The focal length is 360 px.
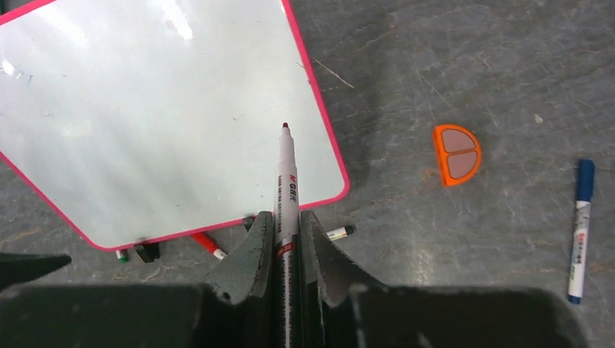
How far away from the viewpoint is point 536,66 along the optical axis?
399mm

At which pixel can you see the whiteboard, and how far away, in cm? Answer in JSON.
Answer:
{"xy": [132, 116], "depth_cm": 34.5}

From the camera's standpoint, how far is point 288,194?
5.74 inches

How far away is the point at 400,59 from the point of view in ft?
1.42

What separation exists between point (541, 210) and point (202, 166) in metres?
0.36

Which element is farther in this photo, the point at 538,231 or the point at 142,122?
the point at 538,231

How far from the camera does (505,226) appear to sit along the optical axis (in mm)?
387

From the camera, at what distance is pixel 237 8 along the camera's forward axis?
28.2 centimetres

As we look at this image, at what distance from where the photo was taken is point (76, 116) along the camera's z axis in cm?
34.5

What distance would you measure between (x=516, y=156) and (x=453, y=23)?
0.17 meters

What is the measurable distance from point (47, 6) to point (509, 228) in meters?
0.47

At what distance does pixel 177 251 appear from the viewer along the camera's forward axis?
470mm

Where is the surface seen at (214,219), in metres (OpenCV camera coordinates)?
(-0.112, 0.054, 0.429)

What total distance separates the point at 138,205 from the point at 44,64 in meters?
0.18

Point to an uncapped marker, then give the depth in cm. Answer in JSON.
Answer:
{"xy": [286, 175], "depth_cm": 15.5}

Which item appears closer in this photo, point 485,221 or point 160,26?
point 160,26

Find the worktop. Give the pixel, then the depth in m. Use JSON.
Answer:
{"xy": [459, 49], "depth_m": 0.420}

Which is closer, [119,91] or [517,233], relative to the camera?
[119,91]

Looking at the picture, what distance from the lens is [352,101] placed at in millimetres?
441

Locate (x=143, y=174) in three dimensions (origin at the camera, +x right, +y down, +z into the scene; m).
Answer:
(-0.179, 0.000, 0.388)
